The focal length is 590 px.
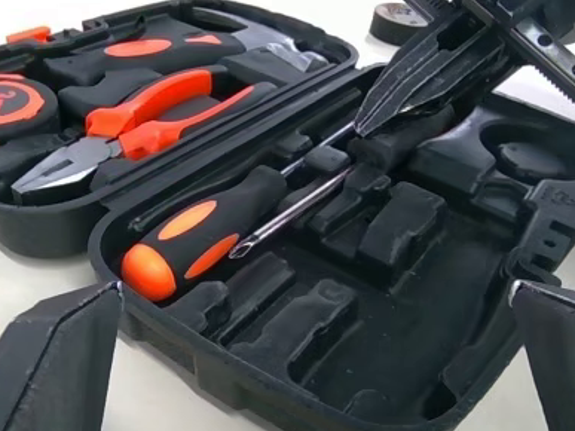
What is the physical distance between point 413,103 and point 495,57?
4.1 centimetres

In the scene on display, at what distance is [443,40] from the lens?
0.896 ft

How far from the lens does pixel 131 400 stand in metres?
0.179

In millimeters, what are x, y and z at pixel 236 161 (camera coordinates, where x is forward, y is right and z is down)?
(255, -21, -23)

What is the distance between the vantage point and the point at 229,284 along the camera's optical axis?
20.7cm

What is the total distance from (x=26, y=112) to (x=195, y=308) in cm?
13.3

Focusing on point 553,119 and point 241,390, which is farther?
point 553,119

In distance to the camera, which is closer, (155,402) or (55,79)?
(155,402)

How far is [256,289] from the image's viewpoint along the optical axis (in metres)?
0.207

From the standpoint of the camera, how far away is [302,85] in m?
0.309

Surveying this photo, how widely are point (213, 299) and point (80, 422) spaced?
11.0cm

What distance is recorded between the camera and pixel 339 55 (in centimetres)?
36.5

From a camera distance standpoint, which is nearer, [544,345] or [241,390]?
[544,345]

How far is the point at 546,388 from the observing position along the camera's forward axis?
9.1cm

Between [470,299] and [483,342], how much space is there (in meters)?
0.042

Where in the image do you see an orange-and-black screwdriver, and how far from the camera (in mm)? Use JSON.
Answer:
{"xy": [207, 225], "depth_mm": 216}

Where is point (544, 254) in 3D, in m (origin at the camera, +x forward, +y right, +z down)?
(0.219, 0.094, 0.015)

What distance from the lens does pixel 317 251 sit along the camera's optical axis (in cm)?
23.6
